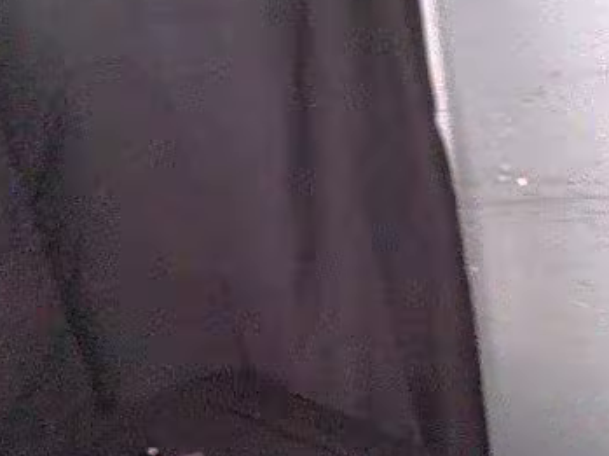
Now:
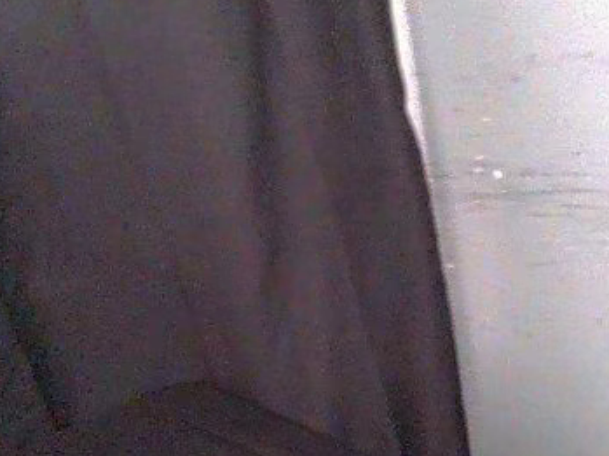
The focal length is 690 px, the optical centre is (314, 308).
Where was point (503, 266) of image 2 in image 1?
[526, 268]
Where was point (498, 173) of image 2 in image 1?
[522, 181]
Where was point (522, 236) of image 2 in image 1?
[545, 240]
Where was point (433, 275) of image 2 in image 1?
[459, 275]
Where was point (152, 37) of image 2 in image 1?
[203, 49]
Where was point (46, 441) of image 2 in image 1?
[95, 423]
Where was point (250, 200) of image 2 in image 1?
[288, 201]
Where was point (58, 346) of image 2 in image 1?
[108, 335]
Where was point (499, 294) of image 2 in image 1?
[522, 294]
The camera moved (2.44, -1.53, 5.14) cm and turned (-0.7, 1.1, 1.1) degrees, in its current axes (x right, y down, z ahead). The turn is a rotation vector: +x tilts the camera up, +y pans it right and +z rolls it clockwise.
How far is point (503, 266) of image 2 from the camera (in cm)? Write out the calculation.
In image 1: (526, 268)
Lens distortion: small
Corrected for the turn = (526, 268) rotated by (0.7, -1.1, -1.1) degrees = (511, 256)
Disparity in y = 256 - 266 = -10 px
Pixels from centre = 256 - 308 = -52 px
Depth = (focal length · move down - pixels from centre · move ahead) / disparity = (690 · (-1.53) - (-52) · 5.14) / (-10) = (-1055.7 - (-267.28)) / (-10) = -788.42 / (-10) = 78.8 cm
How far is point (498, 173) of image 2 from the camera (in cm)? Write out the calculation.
In image 1: (522, 181)
Lens distortion: small
Corrected for the turn = (522, 181) rotated by (0.7, -1.1, -1.1) degrees = (506, 169)
Disparity in x = 506 - 498 = 8 px, too small to triangulate
Depth ≈ 75.3 cm
